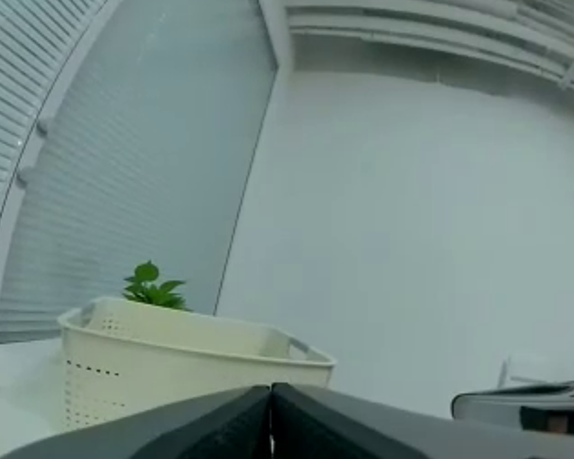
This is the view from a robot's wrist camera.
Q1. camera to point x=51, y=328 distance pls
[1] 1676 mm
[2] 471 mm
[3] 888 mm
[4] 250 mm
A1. 2

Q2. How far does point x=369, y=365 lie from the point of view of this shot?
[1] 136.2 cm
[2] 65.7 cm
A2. 1

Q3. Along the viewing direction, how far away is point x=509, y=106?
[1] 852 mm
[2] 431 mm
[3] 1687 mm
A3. 3

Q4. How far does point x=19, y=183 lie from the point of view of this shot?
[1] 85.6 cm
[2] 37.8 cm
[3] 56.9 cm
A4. 2

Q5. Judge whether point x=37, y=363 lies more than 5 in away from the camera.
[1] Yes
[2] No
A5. 1

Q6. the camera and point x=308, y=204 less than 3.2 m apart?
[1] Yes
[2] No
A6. 1

